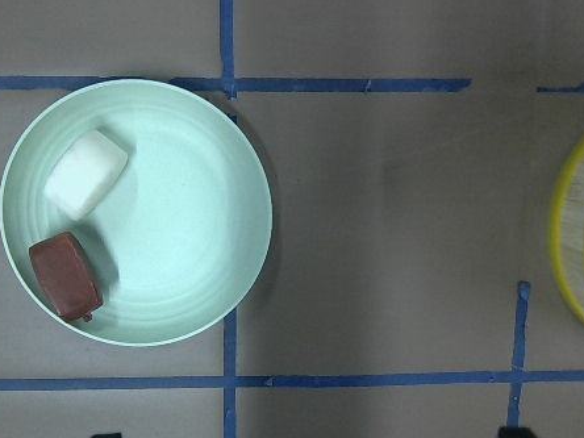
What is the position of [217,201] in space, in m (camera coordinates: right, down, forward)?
(-0.058, -0.013, 0.477)

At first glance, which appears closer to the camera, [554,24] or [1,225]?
[1,225]

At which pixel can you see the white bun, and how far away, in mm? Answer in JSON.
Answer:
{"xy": [88, 172], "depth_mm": 447}

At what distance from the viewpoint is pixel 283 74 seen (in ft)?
1.52

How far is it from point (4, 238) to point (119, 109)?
0.418 ft

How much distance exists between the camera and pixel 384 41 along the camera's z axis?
46.1 cm

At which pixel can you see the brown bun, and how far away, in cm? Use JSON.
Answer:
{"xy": [66, 275], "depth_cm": 44.7}

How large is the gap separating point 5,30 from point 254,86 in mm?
185

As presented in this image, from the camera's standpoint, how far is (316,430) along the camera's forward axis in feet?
1.75

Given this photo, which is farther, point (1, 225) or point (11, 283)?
point (11, 283)

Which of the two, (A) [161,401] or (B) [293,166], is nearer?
(B) [293,166]

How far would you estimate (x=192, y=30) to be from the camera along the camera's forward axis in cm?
44.9

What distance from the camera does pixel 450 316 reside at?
51.8cm

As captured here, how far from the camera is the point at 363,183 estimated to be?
1.592ft

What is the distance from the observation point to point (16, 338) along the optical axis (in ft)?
1.61

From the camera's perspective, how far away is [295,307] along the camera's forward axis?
19.91 inches

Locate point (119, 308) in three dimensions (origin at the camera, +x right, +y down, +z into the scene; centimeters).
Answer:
(-13.9, 7.2, 48.5)

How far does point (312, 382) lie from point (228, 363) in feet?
0.24

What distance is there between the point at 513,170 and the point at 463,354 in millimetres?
160
